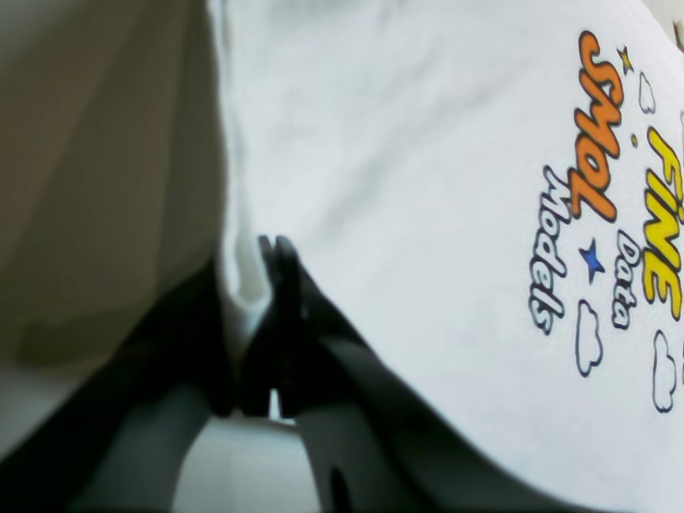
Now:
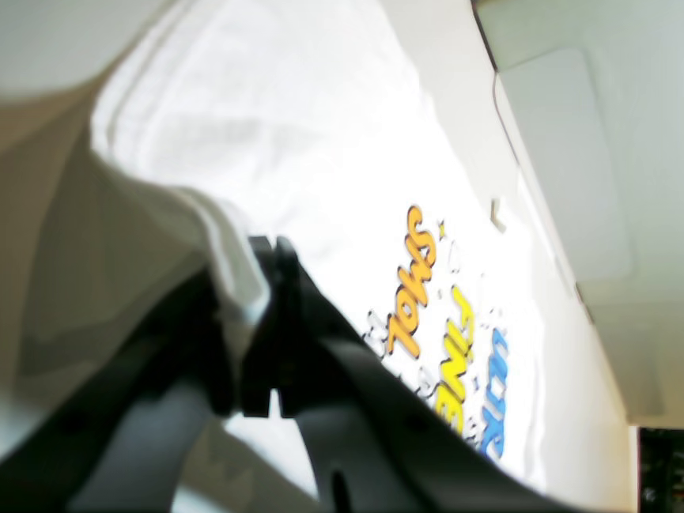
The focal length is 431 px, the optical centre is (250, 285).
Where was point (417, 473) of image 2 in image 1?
on the gripper
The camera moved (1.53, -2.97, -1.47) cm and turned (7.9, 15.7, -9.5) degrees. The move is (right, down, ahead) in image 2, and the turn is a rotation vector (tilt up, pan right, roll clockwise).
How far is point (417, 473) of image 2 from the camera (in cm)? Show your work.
Match in image 1: it moves with the camera, so can't triangulate
Estimated depth: about 5.6 cm
